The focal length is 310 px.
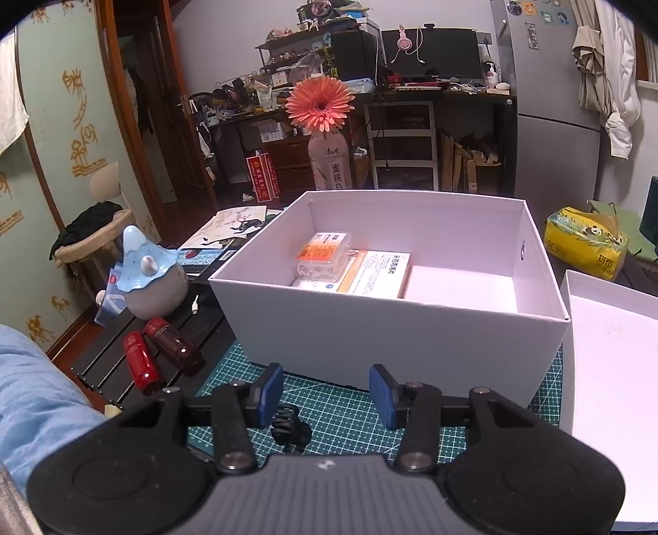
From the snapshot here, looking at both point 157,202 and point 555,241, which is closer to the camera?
point 555,241

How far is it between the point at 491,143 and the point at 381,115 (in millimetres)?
745

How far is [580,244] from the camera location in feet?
1.07

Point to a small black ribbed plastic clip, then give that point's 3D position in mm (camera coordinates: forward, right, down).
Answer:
(290, 428), at (227, -29, 103)

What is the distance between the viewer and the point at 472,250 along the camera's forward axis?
36.4 centimetres

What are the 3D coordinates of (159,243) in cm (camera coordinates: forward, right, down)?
(194.7, -120.7, -40.4)

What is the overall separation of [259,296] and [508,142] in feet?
5.63

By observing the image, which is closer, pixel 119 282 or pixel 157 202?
pixel 119 282

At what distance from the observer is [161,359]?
35.7 centimetres

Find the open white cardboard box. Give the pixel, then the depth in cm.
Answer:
(370,329), 22.1 cm

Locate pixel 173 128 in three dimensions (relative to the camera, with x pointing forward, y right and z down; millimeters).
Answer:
(2296, -1449, -1612)

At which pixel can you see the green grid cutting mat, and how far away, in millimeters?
(341, 405), 268 millimeters

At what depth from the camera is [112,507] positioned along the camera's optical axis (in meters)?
0.03

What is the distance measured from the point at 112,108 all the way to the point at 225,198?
128.8cm

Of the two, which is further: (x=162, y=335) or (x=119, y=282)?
(x=119, y=282)

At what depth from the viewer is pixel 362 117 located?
5.757 ft

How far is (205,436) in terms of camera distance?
25.9 centimetres

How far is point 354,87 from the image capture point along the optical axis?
4.426 feet

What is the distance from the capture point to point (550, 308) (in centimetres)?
18.5

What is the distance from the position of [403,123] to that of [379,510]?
2079 mm
